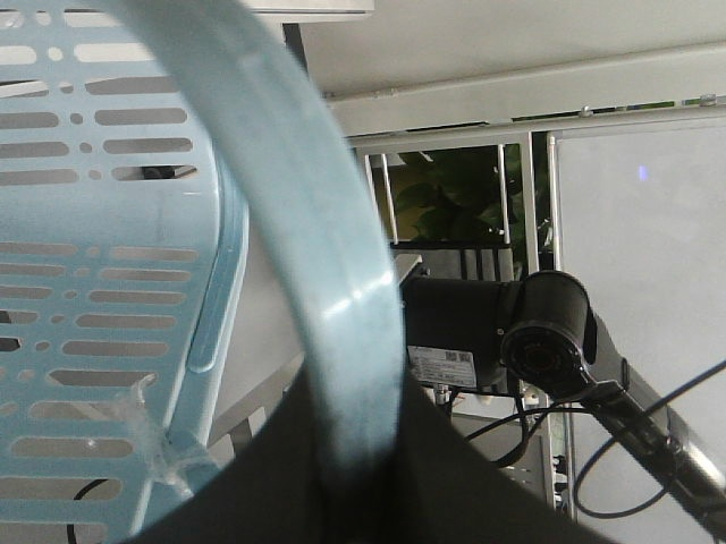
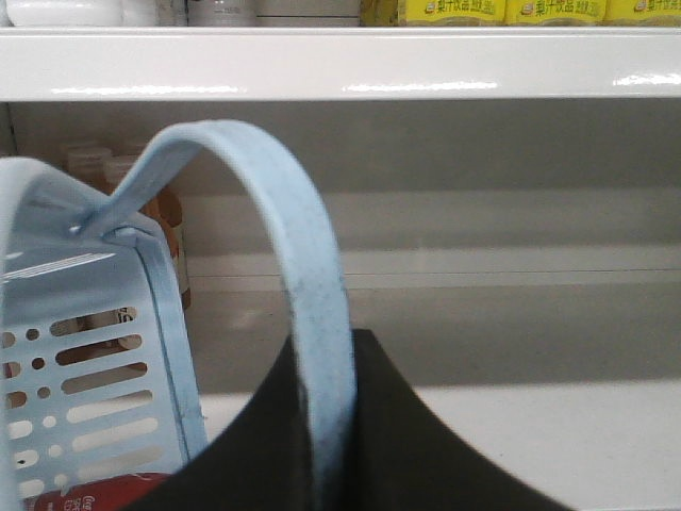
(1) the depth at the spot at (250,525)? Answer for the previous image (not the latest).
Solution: About 6.0 cm.
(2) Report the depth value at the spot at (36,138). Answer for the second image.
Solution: Roughly 59.4 cm.
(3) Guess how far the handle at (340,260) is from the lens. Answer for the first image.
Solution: 7.7 cm from the camera.
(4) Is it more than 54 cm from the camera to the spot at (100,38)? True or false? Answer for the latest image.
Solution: False
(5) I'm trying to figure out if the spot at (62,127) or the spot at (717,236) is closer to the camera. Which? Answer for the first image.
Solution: It looks like the spot at (62,127) is nearer.
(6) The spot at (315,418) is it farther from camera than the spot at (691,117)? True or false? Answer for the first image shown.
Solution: False
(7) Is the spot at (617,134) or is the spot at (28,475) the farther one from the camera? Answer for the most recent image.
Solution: That's the spot at (617,134).
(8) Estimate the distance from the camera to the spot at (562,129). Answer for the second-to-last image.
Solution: Maybe 102.8 cm.
